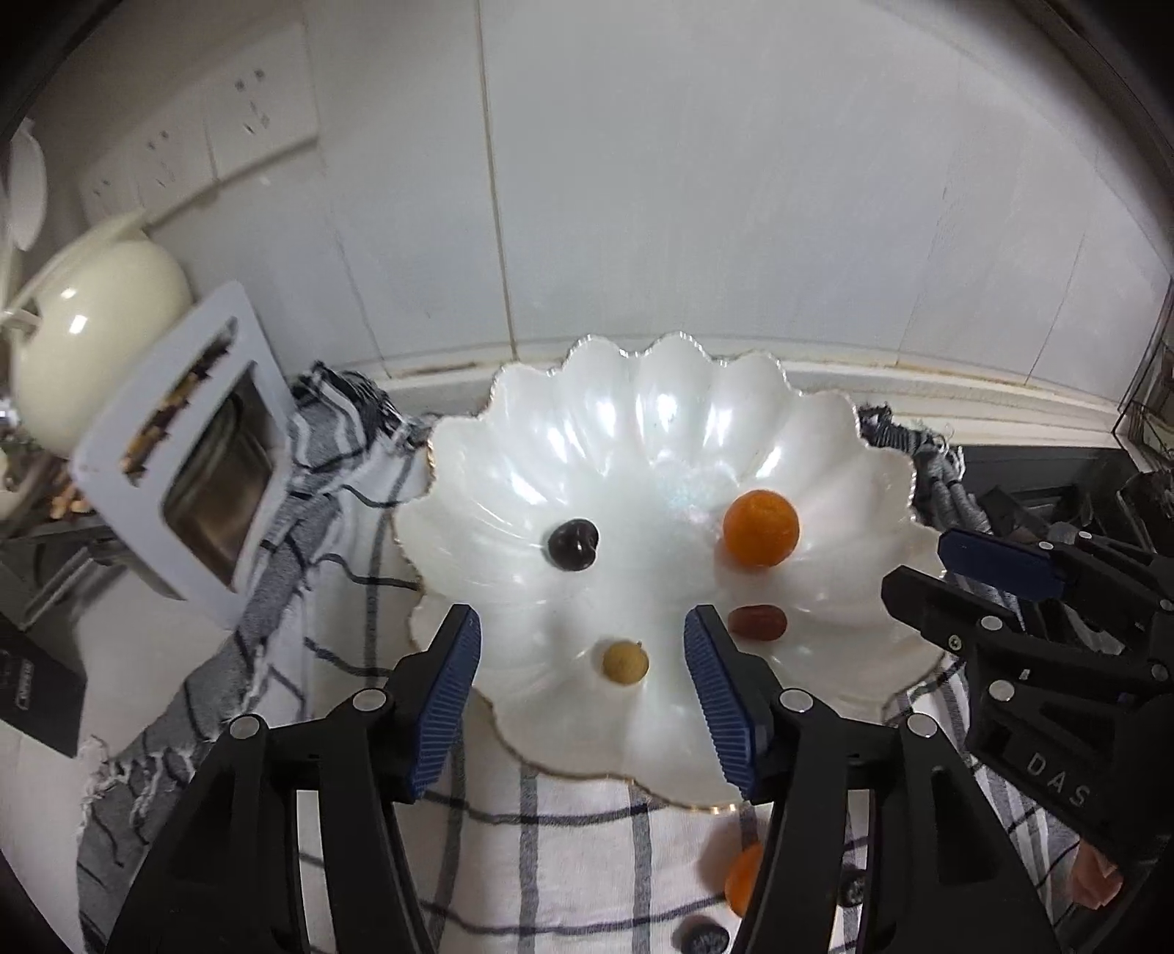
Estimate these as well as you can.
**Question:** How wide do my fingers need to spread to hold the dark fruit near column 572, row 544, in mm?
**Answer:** 27 mm.

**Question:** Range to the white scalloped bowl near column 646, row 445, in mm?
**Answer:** 300 mm.

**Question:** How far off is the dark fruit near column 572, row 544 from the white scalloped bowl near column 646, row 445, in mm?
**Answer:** 99 mm.

